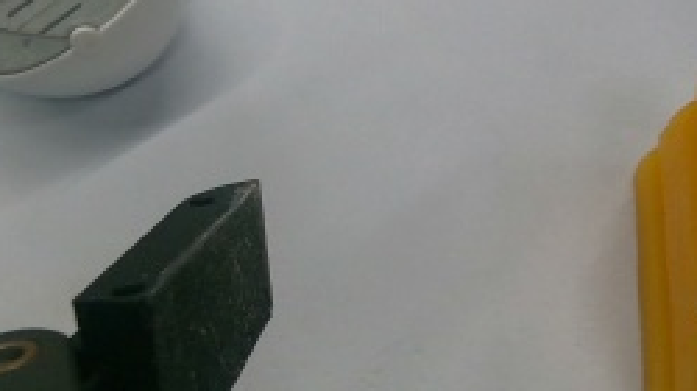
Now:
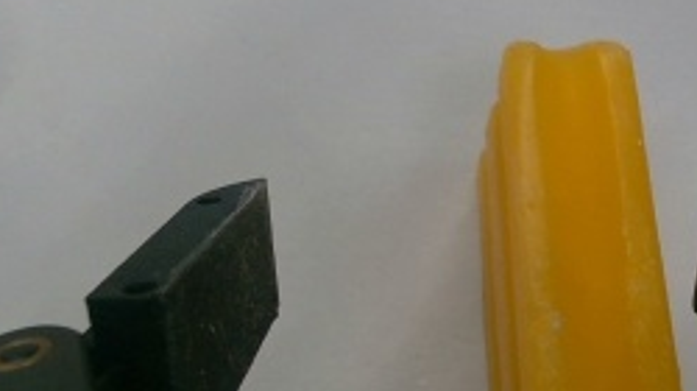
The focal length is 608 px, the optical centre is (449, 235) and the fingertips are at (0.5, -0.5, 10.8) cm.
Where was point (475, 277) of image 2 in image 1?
[630, 251]
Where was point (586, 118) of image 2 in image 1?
out of view
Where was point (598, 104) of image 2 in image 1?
out of view
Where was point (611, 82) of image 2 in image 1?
out of view
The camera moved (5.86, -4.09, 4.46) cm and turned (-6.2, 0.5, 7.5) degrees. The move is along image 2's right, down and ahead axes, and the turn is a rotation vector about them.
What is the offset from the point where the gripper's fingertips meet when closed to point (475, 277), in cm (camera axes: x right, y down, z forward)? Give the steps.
Match in image 1: (630, 251)
Lens distortion: small
Without the rotation = (630, 251) rotated by (6.2, -0.5, -7.5) degrees = (621, 162)
Parallax in x = 621 - 475 = 146 px
Pixels from centre = 621 - 449 = 172 px
Depth = (focal length * move right - pixels from centre * move ahead) / parallax = (608 * 5.86 - 172 * 4.46) / 146 = (3562.88 - 767.12) / 146 = 2795.76 / 146 = 19.1 cm
Right of the camera = (x - centre x) * depth / focal length = (475 - 449) * 19.1 / 608 = 0.8 cm
Down from the camera = (y - centre y) * depth / focal length = (277 - 235) * 19.1 / 608 = 1.3 cm
Offset = (right, down, depth) - fingertips = (0.8, 1.3, 19.1) - (0.5, -0.5, 10.8) = (0.3, 1.8, 8.3) cm
Would the fingertips close on that exact spot? no
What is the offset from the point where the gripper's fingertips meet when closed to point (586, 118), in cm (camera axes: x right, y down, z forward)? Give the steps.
Match in image 1: out of view, so can't triangulate
Estimated depth: about 12.9 cm
Right of the camera = (x - centre x) * depth / focal length = (586 - 449) * 12.9 / 608 = 2.9 cm
Down from the camera = (y - centre y) * depth / focal length = (118 - 235) * 12.9 / 608 = -2.5 cm
Offset = (right, down, depth) - fingertips = (2.9, -2.5, 12.9) - (0.5, -0.5, 10.8) = (2.4, -2.0, 2.1) cm
Would the fingertips close on that exact spot? no
